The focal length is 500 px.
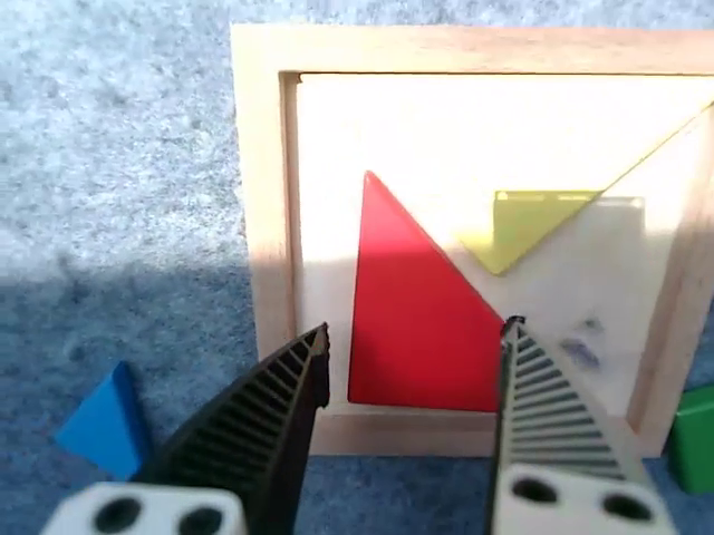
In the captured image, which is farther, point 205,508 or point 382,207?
point 382,207

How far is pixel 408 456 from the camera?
16.6 cm

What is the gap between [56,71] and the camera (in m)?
0.122

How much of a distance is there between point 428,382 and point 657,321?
65 mm

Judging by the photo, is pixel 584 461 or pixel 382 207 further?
pixel 382 207

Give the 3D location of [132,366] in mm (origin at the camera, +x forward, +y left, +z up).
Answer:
(154, 68, -31)

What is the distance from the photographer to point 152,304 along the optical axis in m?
0.145

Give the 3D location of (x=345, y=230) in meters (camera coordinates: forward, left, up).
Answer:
(0.133, 0.003, 0.009)

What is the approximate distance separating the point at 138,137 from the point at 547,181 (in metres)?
0.103

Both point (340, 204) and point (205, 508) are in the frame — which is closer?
point (205, 508)

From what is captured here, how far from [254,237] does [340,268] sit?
2.5 cm

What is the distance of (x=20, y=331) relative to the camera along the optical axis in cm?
14.9

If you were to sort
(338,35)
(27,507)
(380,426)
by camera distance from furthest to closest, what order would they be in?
(27,507) > (380,426) > (338,35)

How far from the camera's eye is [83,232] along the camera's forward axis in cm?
13.7

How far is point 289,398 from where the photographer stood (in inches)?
4.12

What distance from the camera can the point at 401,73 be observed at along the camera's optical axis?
11.8 centimetres

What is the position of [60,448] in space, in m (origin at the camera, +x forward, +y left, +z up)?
(0.166, 0.097, -0.060)

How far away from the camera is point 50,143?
0.128 metres

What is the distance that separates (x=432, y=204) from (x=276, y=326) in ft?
0.177

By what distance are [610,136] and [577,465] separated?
0.268 ft

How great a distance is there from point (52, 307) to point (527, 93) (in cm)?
14.1

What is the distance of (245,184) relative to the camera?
0.409 feet

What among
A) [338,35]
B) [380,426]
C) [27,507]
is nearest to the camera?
[338,35]
